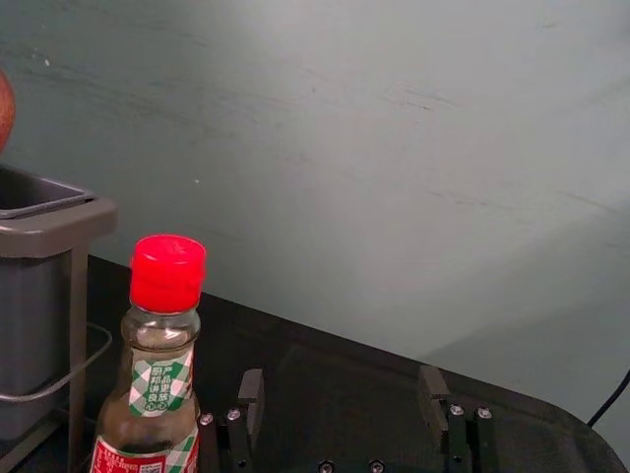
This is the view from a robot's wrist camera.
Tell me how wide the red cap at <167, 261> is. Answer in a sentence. The physical width of the red cap at <167, 261> comes out to 1.2 inches.
